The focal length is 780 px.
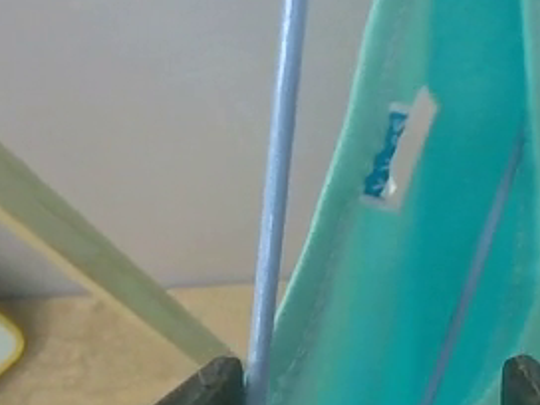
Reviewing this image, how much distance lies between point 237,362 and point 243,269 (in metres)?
0.553

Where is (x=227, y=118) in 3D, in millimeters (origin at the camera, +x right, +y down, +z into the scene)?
(-27, -55, 536)

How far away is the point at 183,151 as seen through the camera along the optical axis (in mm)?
572

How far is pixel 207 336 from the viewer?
48.3cm

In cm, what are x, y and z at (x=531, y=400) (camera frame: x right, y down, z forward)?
(4.1, 3.1, 11.6)

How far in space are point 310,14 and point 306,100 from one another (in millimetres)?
69

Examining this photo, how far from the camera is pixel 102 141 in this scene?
0.579 m

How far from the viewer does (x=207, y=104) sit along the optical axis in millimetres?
528

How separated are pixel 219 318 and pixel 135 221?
115mm

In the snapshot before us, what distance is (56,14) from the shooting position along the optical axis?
1.593 feet

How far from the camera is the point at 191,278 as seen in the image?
72.7 cm

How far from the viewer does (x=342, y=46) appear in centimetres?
46.7

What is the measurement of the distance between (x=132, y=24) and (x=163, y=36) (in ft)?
0.062

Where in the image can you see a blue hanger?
(282, 102)

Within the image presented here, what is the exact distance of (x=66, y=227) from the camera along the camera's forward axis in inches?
14.66
